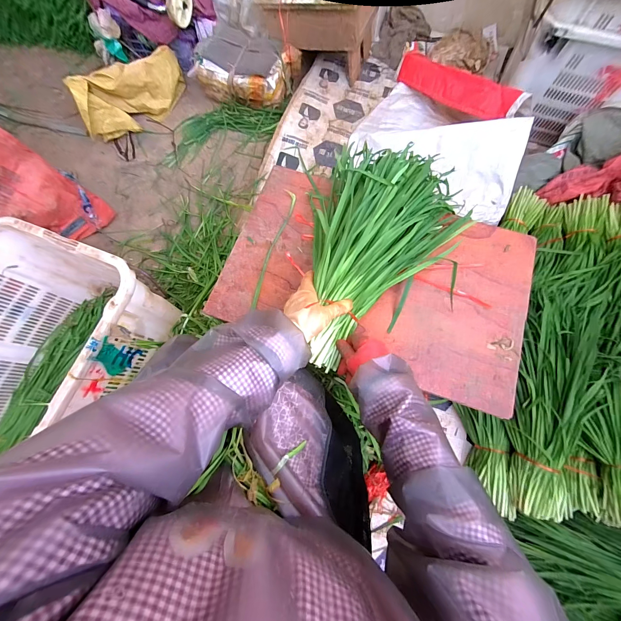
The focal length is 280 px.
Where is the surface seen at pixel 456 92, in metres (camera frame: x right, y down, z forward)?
(0.544, -0.810, 1.058)

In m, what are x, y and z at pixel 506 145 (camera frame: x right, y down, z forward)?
(0.635, -0.535, 0.925)

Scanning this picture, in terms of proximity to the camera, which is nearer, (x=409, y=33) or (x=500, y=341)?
(x=500, y=341)

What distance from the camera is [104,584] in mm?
175

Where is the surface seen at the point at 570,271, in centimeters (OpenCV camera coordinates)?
(75.0, -11.1, 82.2)

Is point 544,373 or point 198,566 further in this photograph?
point 544,373

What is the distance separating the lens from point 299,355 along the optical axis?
15.56 inches

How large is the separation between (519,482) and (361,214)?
0.741m

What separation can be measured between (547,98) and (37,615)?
1.570 meters

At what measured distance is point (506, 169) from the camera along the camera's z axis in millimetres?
922

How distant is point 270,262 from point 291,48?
42.14 inches

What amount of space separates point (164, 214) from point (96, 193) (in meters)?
0.295

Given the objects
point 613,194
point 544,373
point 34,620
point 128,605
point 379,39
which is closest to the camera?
point 34,620

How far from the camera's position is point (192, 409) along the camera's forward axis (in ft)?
0.975

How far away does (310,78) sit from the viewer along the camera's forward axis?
1230 mm

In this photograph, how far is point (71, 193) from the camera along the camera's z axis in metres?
1.076

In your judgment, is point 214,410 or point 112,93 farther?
point 112,93

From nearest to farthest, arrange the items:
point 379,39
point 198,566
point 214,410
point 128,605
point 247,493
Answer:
point 128,605 < point 198,566 < point 214,410 < point 247,493 < point 379,39

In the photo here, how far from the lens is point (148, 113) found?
1282 millimetres

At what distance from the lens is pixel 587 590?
620mm

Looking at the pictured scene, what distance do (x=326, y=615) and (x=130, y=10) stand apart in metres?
1.850

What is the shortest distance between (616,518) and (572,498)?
78mm

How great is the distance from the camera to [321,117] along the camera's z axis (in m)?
1.164
